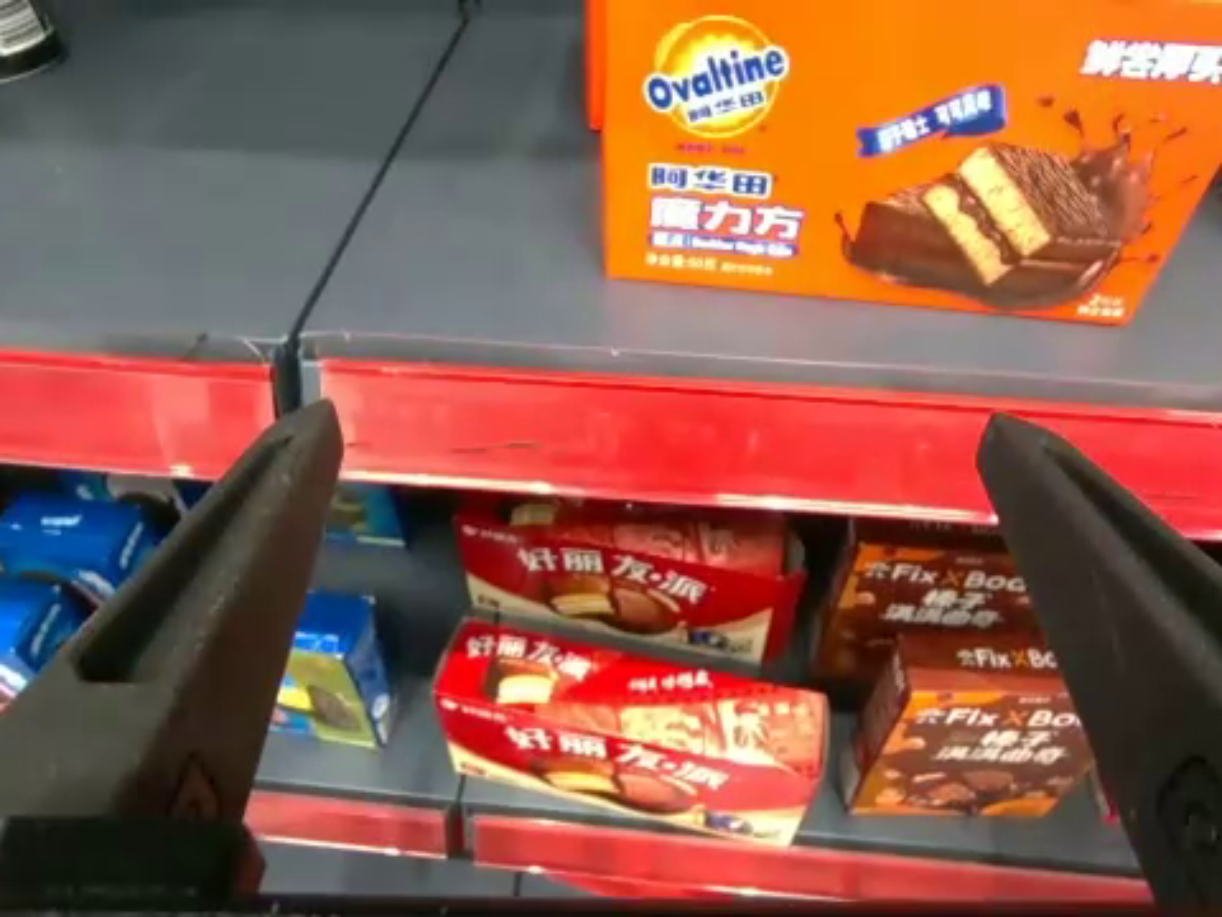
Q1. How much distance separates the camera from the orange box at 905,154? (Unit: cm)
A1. Around 23.4 cm.

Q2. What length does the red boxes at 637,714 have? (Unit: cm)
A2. Around 22.7 cm.

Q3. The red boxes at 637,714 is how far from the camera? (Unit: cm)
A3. Around 48.7 cm.

